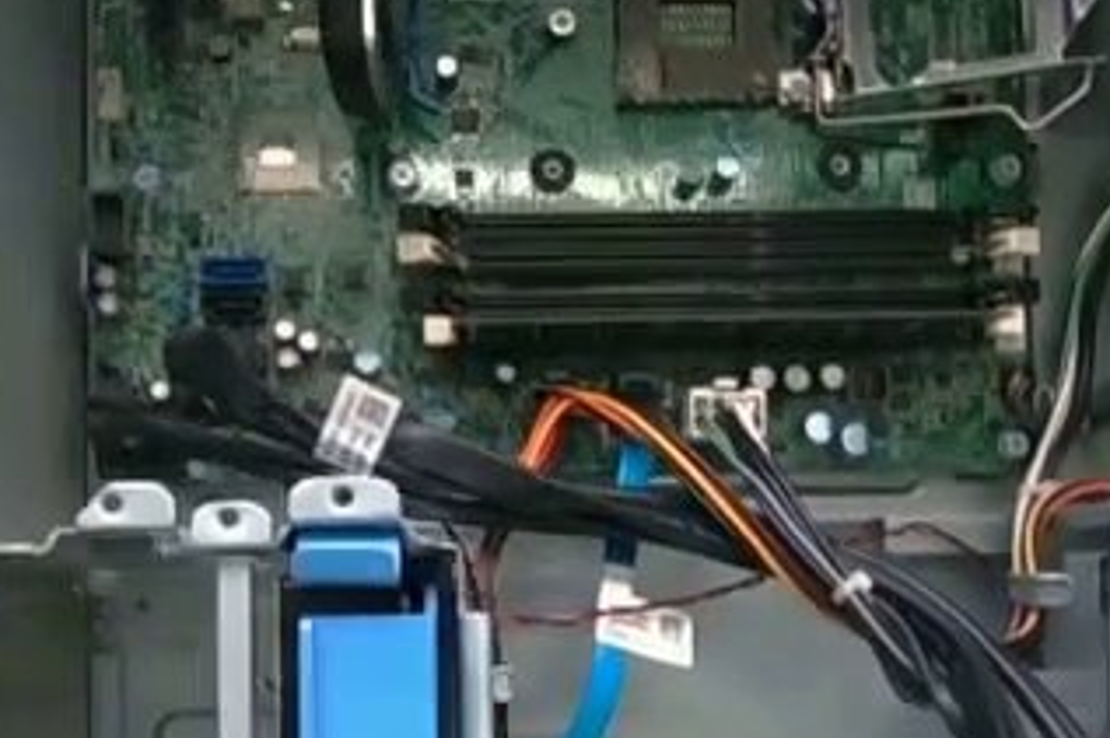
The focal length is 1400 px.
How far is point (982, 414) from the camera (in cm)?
36.1
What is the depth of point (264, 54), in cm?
36.2
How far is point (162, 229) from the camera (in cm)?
35.9
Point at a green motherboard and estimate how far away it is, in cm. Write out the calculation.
Location: (607, 187)
Opposite edges: (92, 89), (1017, 89)
Apparent size = 1017 − 92 = 925 px
Physical size ≈ 23.5 cm
Distance = focal length × physical size / apparent size = 1400 × 23.5 / 925 = 35.6 cm
